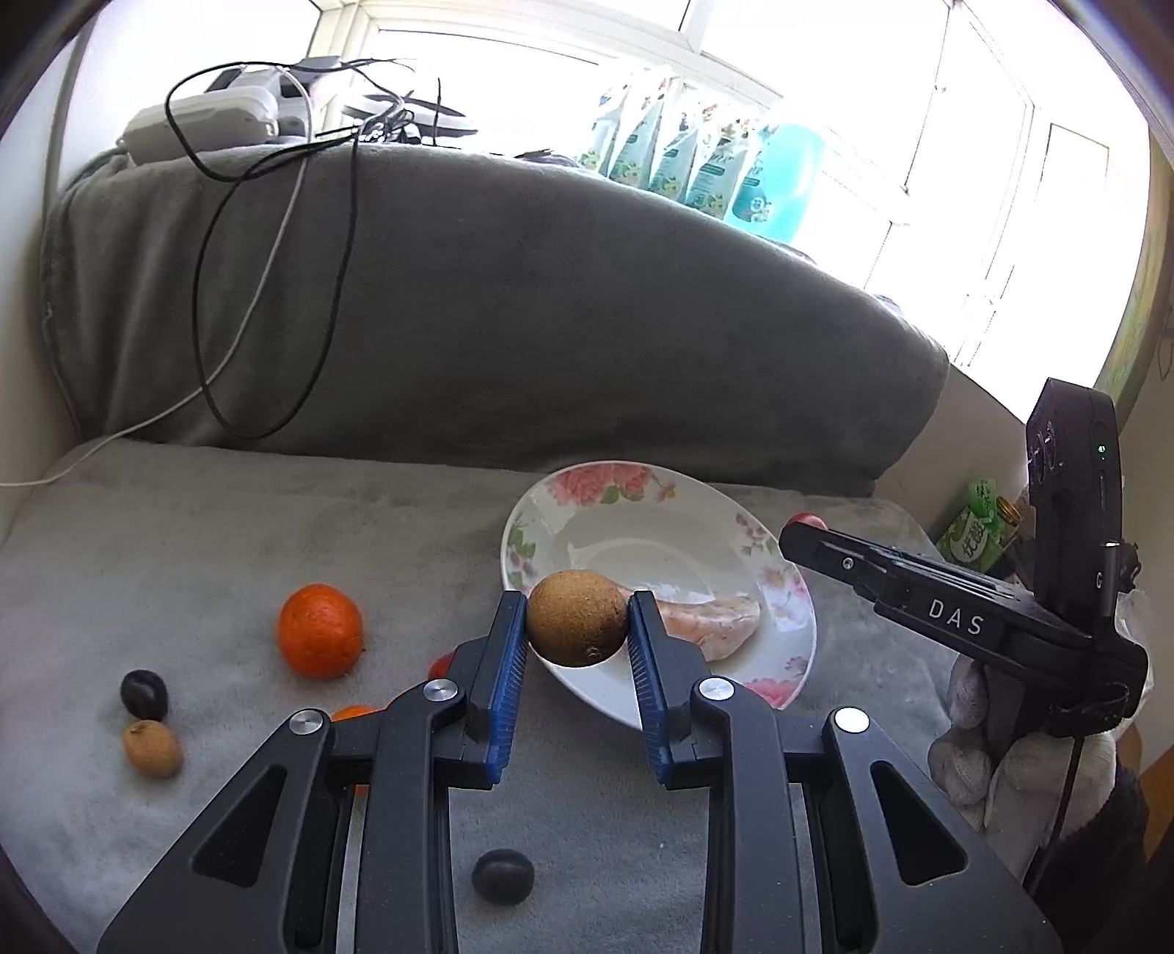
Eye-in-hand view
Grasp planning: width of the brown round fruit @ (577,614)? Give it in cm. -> 2.5
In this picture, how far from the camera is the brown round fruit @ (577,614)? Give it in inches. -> 4.1
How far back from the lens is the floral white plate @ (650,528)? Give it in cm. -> 28.1
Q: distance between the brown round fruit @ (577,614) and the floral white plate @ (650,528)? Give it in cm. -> 18.3
